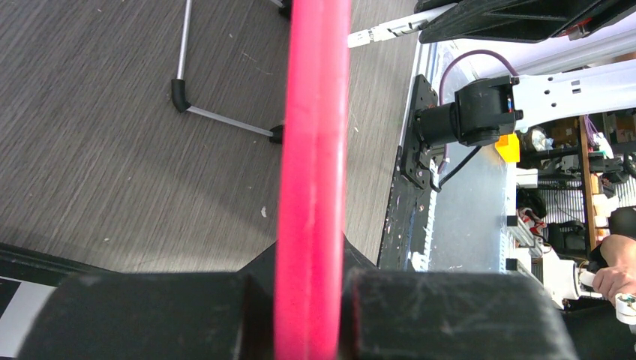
### Now find how far pixel (583, 229) is from pixel (608, 197). In cm, please.
Around 68.6 cm

### How far is pixel (37, 241) from me, looking through this camera in cm?
Around 19.2 cm

### How far away does pixel (274, 203) sit from the point where this was shot in cm?
Around 32.2 cm

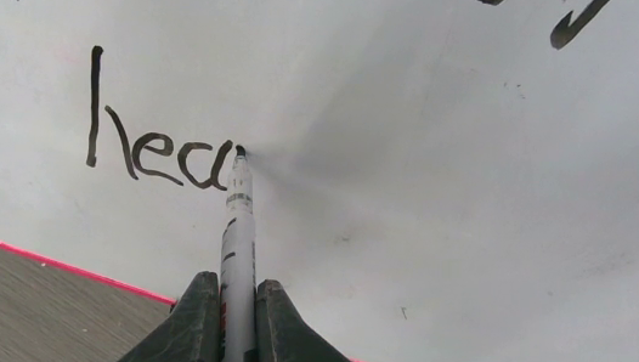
### Now find how far pixel (575, 77) is from pixel (575, 101). In cm, please.
Around 0.8 cm

### How far is pixel (433, 292) from me, looking through this camera in cm?
Around 22.9 cm

### How far away does pixel (264, 227) sit from the point where this was shot in cm?
Around 21.8 cm

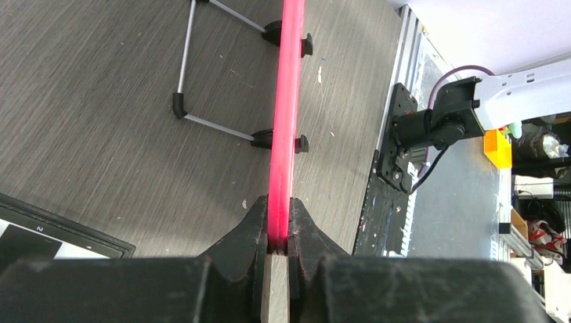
### Now find how far pixel (355, 148) is from pixel (467, 176). In cm, please.
Around 40.0 cm

### How far is pixel (144, 178) from me, looking through this camera in cm?
Around 31.1 cm

### How far away does pixel (188, 155) sit from the point where this was shot in cm?
Around 34.3 cm

